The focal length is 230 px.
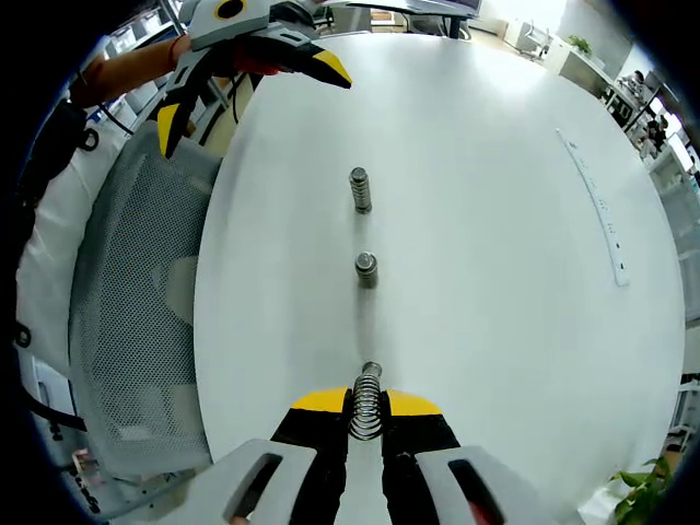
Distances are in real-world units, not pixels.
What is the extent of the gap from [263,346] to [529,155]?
0.418m

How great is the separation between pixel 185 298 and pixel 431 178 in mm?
335

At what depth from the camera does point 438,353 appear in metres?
0.192

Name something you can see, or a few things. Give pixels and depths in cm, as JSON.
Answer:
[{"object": "held spring", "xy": [366, 406], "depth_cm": 9.8}]

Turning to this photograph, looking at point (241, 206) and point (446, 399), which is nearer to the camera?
point (446, 399)

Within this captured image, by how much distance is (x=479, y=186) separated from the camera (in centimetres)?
22.5

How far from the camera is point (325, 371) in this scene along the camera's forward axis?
19.7cm

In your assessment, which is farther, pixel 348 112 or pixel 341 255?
pixel 348 112

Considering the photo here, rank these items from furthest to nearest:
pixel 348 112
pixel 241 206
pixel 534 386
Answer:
pixel 348 112 > pixel 241 206 > pixel 534 386

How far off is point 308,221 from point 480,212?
0.599 feet

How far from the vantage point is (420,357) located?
19.3 centimetres

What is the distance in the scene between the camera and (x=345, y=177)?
0.239 m

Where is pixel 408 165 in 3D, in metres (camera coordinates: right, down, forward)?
(0.054, -0.130, 0.237)

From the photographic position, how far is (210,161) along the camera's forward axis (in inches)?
10.23

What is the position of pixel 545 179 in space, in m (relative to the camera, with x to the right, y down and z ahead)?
(0.255, -0.138, 0.222)

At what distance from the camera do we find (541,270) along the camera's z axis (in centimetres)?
19.9

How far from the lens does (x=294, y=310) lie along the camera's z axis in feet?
0.692

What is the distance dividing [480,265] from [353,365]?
15.4 centimetres
